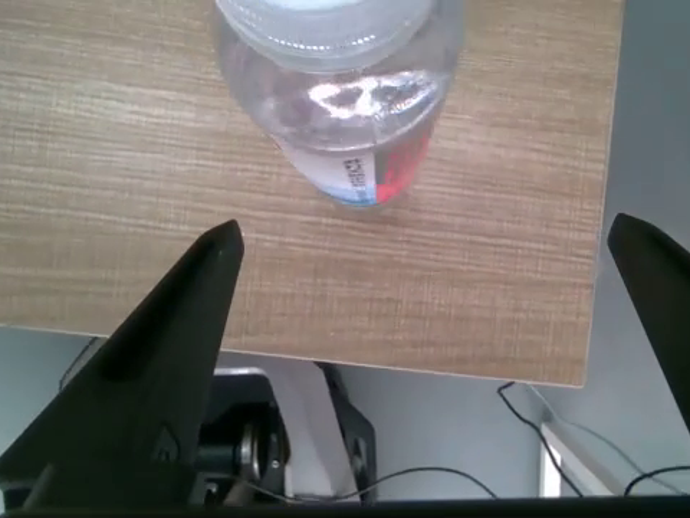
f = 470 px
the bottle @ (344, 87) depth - 9.1 cm.
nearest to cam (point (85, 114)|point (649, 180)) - Point (85, 114).
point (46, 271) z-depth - 27.5 cm.
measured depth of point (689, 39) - 98.2 cm.
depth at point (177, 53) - 27.0 cm.
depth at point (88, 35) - 27.3 cm.
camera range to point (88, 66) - 27.3 cm.
